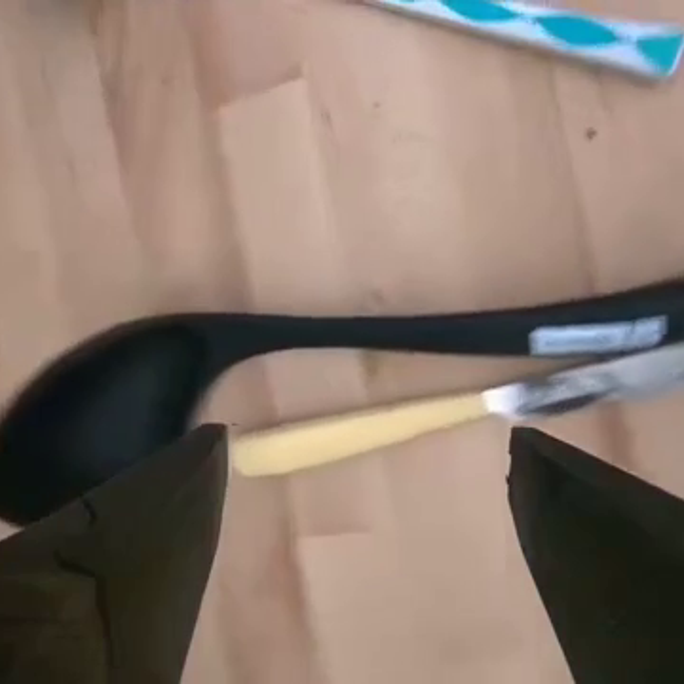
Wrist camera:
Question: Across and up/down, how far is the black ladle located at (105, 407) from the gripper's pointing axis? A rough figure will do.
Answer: Go 97 mm to the left and 56 mm down.

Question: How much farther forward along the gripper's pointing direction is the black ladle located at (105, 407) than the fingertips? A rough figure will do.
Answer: 131 mm from the fingertips.

